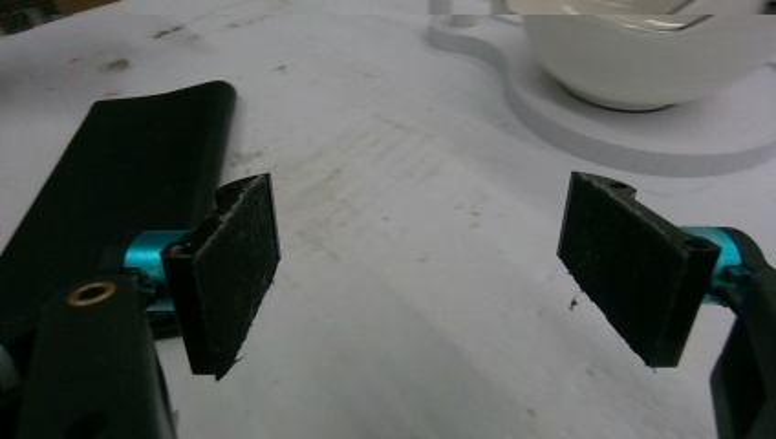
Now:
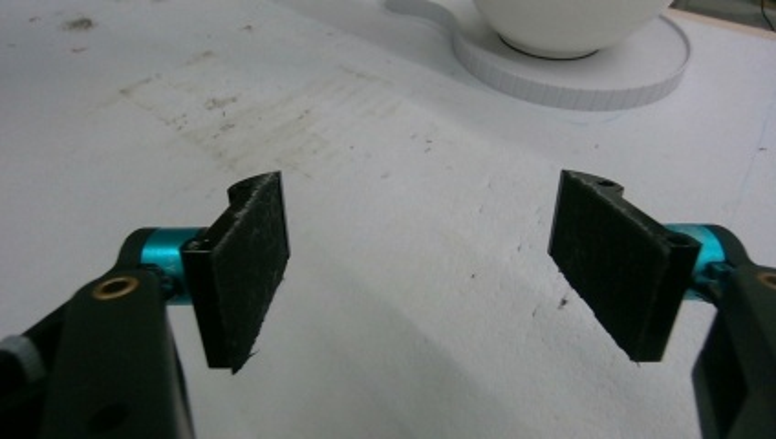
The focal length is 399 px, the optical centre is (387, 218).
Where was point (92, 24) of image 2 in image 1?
[128, 65]
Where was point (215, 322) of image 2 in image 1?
on the gripper
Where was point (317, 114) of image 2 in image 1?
[348, 174]
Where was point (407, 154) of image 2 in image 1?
[449, 230]
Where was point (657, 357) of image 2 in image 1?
on the gripper
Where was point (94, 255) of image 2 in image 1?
hidden
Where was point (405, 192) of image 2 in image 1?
[446, 283]
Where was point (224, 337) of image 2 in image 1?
on the gripper
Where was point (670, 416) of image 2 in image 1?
out of view
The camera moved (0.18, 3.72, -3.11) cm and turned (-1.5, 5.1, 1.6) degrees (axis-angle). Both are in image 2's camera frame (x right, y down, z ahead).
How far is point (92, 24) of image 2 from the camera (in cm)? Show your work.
In image 1: (128, 65)
Lens distortion: small
Without the rotation = (128, 65) rotated by (1.5, -5.1, -1.6) degrees = (66, 51)
Parallax in y = 51 − 24 = 27 px
Pixels from centre = 51 − 218 = -167 px
Depth = (focal length × move down − pixels from centre × move ahead) / parallax = (399 × 3.72 − (-167) × (-3.11)) / 27 = (1484.28 − 519.37) / 27 = 964.91 / 27 = 35.7 cm
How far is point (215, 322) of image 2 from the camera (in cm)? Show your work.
In image 1: it moves with the camera, so can't triangulate
Depth by eye ≈ 7.5 cm
